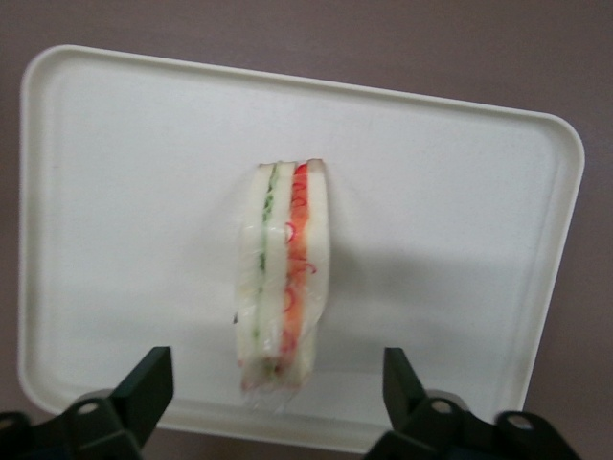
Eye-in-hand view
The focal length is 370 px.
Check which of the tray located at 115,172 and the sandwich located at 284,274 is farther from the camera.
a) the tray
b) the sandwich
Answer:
a)
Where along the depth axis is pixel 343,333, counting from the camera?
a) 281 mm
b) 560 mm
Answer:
a)
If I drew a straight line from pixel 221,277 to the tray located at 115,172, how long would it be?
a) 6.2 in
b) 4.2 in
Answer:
b)
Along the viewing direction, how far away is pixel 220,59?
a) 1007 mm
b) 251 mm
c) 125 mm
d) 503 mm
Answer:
b)
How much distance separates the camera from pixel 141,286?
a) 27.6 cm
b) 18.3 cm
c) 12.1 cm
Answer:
a)
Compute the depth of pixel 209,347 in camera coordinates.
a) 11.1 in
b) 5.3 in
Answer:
a)
